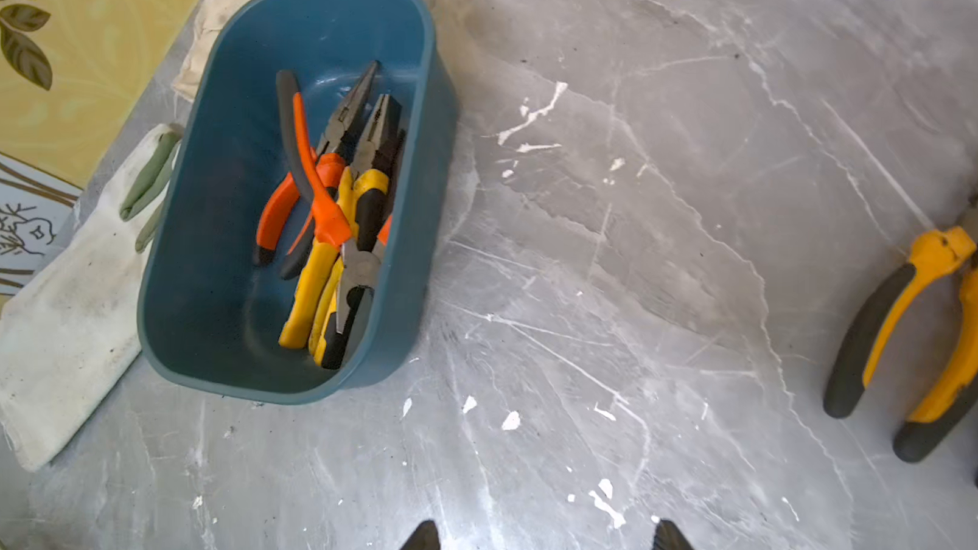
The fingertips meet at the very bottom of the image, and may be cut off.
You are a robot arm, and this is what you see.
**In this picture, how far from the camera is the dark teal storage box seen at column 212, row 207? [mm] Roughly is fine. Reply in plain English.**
The distance between the lens and the dark teal storage box seen at column 212, row 207 is 276 millimetres.

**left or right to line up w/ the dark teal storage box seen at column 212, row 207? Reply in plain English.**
Compared with the jaws, the dark teal storage box seen at column 212, row 207 is off to the left.

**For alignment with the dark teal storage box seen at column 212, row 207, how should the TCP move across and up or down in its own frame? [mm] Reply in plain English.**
The alignment correction needed for the dark teal storage box seen at column 212, row 207 in gripper coordinates is 220 millimetres to the left and 22 millimetres up.

